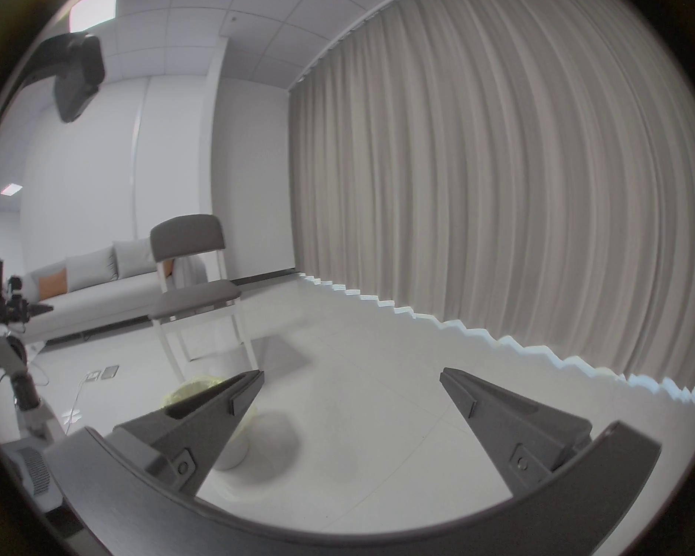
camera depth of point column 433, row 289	1269 mm
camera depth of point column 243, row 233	2268 mm
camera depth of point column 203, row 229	852 mm
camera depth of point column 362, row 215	1632 mm
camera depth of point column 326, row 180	1941 mm
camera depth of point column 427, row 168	1094 mm
